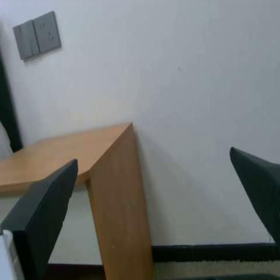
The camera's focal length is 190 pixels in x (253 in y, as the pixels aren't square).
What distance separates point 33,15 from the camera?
66.7 cm
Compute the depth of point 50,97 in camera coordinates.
72.2 cm
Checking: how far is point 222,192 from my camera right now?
66.0 cm
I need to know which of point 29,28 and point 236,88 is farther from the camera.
Point 29,28
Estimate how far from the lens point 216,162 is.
64.3 cm
